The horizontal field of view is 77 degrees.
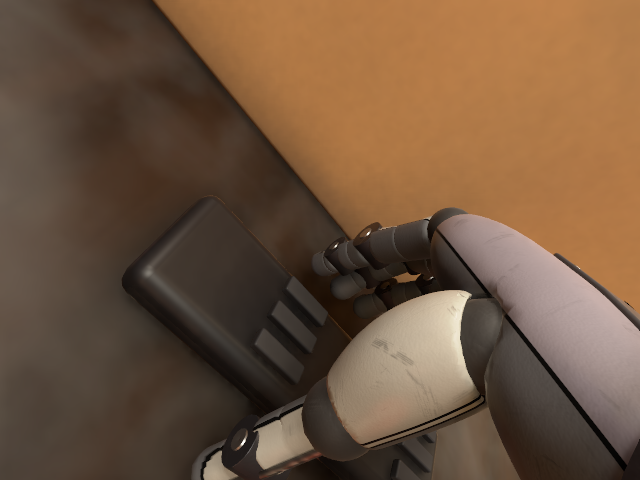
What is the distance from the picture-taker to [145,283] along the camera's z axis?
0.418ft

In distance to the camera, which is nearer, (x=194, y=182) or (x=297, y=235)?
(x=194, y=182)

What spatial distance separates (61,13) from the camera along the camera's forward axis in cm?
15.6

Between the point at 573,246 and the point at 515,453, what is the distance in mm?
161

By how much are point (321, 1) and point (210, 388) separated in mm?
158

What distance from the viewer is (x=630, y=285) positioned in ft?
0.639

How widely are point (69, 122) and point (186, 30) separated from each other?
3.18 inches

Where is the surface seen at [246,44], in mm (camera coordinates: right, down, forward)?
(-34, -90, 187)

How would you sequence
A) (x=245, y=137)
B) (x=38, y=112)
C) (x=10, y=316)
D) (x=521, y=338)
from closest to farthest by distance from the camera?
(x=521, y=338) < (x=10, y=316) < (x=38, y=112) < (x=245, y=137)

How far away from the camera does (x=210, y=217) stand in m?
0.151

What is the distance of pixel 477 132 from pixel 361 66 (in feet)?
0.190

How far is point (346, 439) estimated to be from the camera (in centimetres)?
8.8

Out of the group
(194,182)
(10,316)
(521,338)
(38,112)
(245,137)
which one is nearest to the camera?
(521,338)

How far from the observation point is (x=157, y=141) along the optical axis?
16.8cm

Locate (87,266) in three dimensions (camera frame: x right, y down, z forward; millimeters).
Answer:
(-75, 9, 131)

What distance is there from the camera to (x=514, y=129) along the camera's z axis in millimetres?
170

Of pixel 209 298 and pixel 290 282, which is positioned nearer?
pixel 209 298

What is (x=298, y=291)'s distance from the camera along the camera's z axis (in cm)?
16.5

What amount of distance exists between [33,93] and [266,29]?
9.5 cm

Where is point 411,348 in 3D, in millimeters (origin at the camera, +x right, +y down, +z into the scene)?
(18, 21, 78)

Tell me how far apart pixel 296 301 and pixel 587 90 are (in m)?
0.137

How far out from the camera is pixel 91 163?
0.144 meters

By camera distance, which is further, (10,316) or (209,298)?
(209,298)
